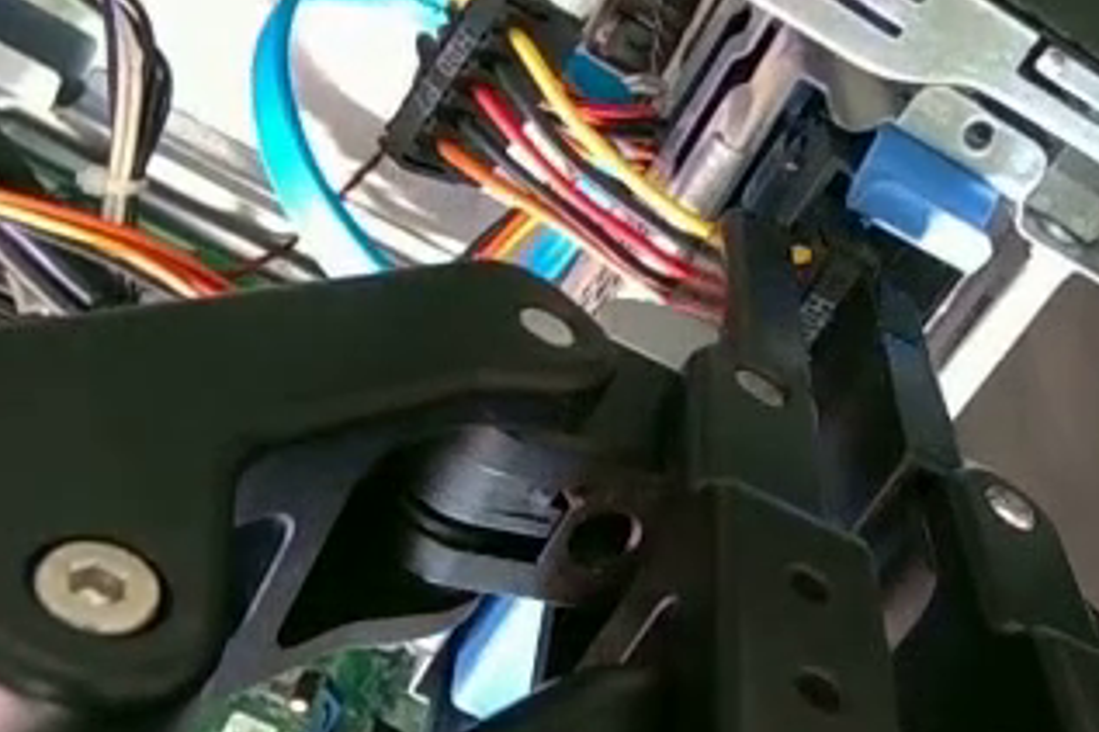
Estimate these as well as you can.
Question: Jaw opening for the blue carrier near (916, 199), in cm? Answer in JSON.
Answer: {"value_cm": 1.1}

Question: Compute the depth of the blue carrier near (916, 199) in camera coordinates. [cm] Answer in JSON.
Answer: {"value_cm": 15.1}

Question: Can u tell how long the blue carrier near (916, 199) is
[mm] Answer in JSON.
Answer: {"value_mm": 17}

